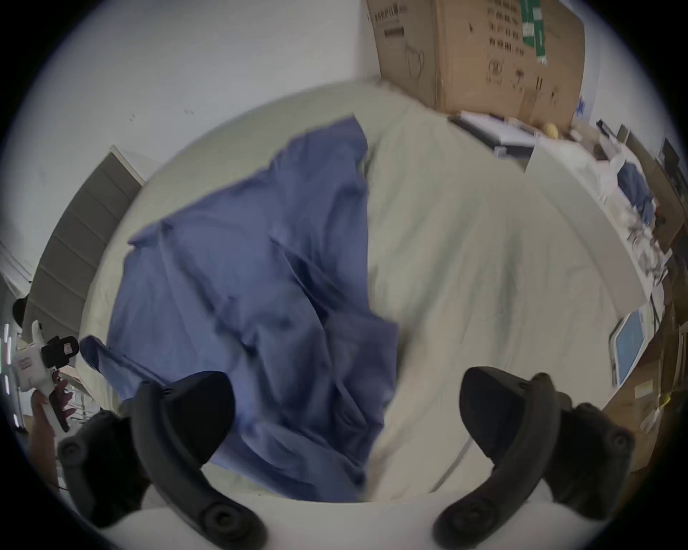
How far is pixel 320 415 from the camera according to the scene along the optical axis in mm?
128

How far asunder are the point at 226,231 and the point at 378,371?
257 mm

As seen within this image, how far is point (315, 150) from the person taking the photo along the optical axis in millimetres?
273

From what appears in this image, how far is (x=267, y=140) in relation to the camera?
1.251 feet

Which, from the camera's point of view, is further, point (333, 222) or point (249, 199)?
point (249, 199)

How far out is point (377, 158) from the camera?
0.268 metres

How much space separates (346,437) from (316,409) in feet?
0.105

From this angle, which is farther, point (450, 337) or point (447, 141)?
point (447, 141)

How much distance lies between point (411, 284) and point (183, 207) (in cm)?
46.5

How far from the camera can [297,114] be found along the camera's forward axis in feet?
1.459

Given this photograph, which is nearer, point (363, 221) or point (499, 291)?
point (499, 291)

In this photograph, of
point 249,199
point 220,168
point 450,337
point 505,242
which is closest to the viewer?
point 450,337

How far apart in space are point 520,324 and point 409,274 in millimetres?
120

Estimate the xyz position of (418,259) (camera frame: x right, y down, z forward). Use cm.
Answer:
(7.2, -1.6, 18.6)

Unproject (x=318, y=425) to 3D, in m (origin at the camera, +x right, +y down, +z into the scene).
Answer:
(-0.019, 0.112, 0.124)

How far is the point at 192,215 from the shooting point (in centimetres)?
29.0

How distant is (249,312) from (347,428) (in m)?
0.141

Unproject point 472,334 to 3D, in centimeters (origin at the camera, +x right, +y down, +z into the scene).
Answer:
(10.8, 5.0, 14.6)

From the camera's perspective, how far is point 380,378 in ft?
0.446

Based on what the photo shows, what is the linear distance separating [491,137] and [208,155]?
73.3 cm

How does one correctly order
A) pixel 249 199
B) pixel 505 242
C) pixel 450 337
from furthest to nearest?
pixel 249 199 → pixel 505 242 → pixel 450 337

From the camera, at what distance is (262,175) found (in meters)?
0.288

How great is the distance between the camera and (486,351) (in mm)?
136
